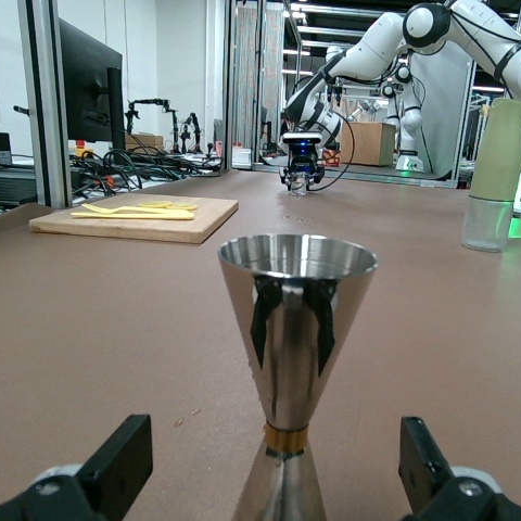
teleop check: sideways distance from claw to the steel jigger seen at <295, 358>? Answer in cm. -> 0.8 centimeters to the right or so.
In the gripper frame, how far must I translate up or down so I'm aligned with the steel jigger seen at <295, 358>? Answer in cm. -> It's 4.0 centimeters up.
